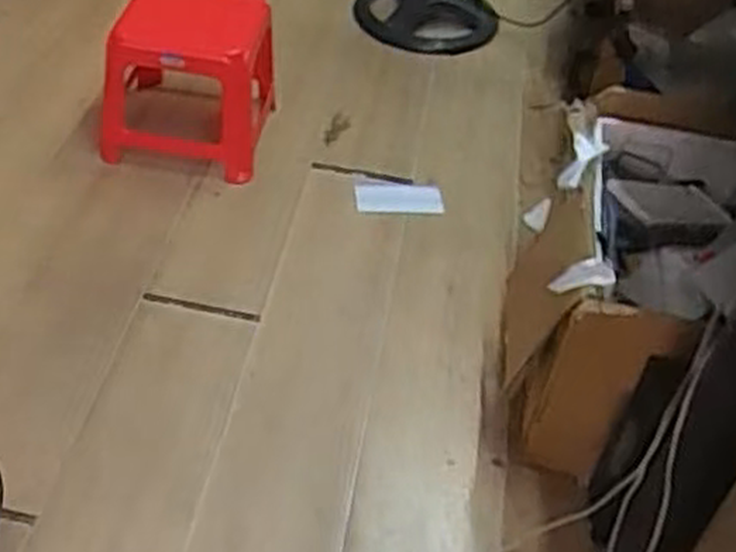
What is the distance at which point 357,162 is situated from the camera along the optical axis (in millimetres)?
1743

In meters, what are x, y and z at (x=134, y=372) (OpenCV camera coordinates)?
(-0.333, 0.137, 1.348)

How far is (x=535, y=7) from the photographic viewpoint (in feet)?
6.58

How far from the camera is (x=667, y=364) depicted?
1.11 meters

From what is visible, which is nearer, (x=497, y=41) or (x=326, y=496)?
(x=326, y=496)

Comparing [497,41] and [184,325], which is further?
[497,41]

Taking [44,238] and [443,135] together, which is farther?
[443,135]

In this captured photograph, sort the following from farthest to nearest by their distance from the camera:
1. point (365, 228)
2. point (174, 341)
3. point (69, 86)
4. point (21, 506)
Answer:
point (69, 86) > point (365, 228) > point (174, 341) > point (21, 506)

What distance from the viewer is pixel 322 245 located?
1525mm

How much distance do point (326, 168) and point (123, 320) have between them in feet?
1.58

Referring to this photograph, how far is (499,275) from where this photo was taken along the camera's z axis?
1.52 meters

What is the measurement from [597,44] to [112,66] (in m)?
1.04

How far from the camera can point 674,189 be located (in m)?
1.41

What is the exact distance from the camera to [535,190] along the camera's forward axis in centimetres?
170.2

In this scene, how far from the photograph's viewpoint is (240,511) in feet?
4.00

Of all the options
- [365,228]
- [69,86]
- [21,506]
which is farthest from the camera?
[69,86]

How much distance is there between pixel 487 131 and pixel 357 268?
418 millimetres

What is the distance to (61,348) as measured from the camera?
1377 millimetres

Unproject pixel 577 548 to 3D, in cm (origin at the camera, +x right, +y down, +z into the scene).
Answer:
(25.0, 32.7, 120.0)

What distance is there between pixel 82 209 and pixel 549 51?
41.08 inches

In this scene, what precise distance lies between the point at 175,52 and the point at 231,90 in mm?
115

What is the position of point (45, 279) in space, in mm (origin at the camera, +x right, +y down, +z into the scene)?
(-513, 6, 1483)

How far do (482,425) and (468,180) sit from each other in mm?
493
